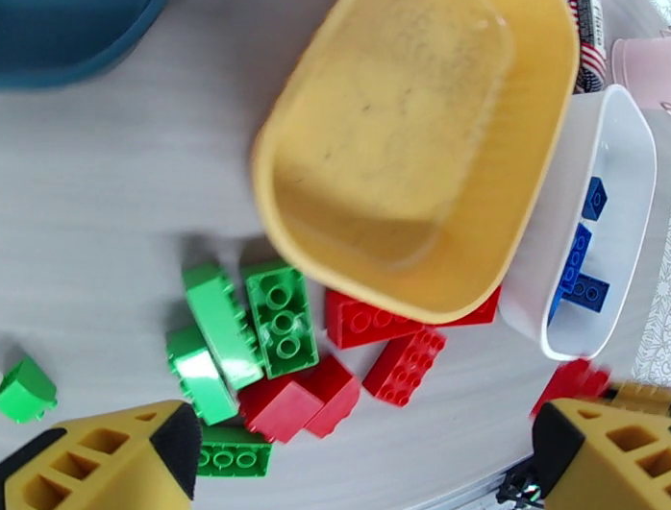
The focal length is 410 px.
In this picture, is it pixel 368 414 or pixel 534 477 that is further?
pixel 534 477

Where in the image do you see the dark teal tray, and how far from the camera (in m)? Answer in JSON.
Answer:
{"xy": [53, 62], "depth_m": 0.148}

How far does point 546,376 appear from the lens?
0.412 metres

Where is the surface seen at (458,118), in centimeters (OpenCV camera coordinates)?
(8.6, -9.6, 26.5)

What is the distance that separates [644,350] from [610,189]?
0.487 metres

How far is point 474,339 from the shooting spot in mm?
331

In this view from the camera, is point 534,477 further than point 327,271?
Yes

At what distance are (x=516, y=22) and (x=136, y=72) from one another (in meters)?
0.260

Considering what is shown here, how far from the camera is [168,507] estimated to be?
74mm

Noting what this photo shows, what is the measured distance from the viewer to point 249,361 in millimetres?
208

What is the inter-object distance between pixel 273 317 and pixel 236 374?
3.8 centimetres

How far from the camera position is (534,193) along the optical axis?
0.743 ft

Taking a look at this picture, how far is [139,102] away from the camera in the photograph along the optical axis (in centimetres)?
18.0

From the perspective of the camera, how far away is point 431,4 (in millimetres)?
232

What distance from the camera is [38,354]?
0.593ft

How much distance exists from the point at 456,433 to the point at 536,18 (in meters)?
0.371

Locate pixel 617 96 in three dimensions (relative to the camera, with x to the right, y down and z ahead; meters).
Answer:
(0.244, -0.136, 0.264)

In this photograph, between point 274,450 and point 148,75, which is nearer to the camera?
point 148,75

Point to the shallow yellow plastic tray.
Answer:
[274,186]
